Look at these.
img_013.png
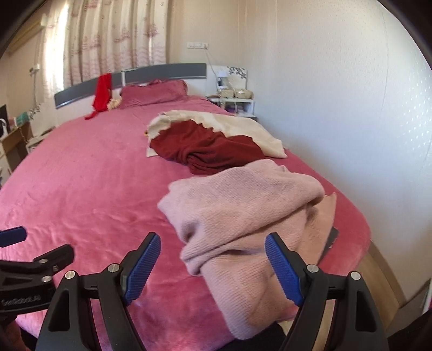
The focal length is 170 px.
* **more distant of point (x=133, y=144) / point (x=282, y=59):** point (x=282, y=59)
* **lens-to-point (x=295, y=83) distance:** 1170mm
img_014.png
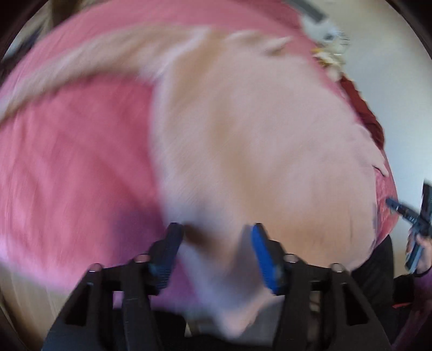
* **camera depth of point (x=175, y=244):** 96mm
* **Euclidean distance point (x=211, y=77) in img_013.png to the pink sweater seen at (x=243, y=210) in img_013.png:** 1995mm
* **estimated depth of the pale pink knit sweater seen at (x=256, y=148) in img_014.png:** 193mm
